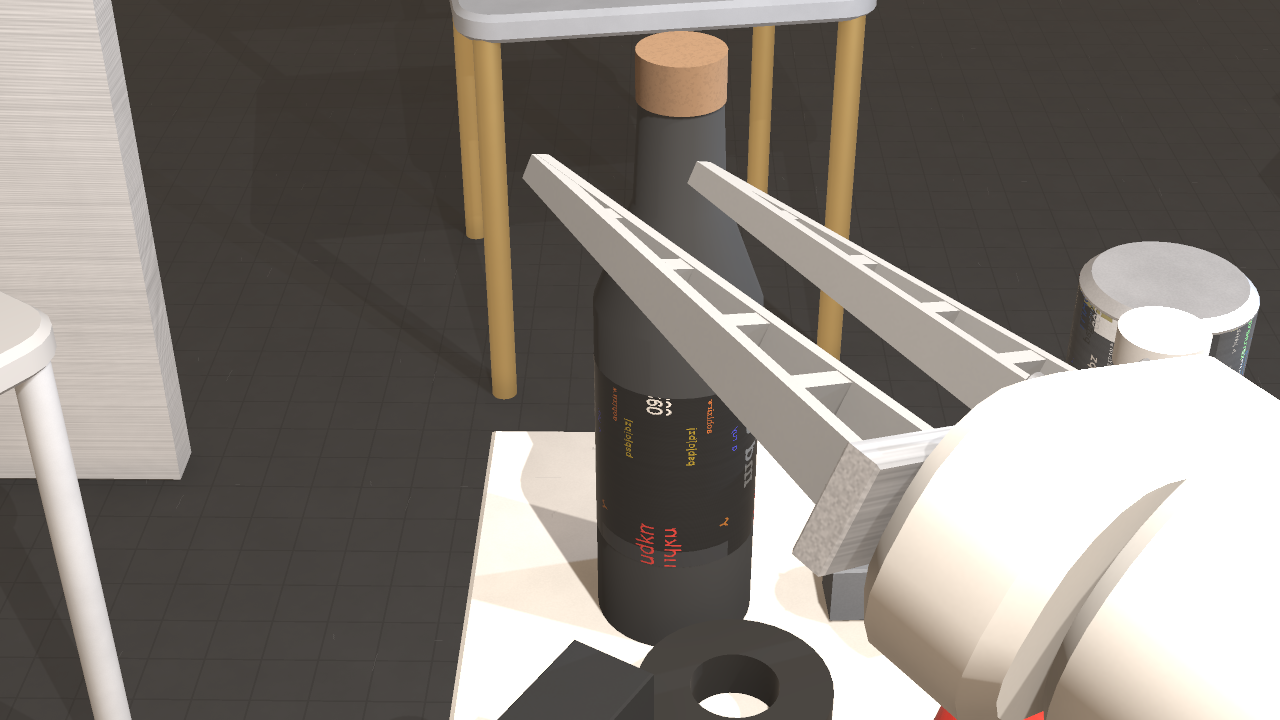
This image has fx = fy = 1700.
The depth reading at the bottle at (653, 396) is 588 mm.
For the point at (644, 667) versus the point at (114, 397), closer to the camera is the point at (644, 667).
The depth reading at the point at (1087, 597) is 225 mm.
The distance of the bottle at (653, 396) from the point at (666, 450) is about 23 mm.
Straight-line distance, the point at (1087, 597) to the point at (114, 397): 1637 mm.
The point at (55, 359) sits 1724 mm from the camera.
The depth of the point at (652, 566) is 629 mm.
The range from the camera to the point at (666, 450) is 599 mm.
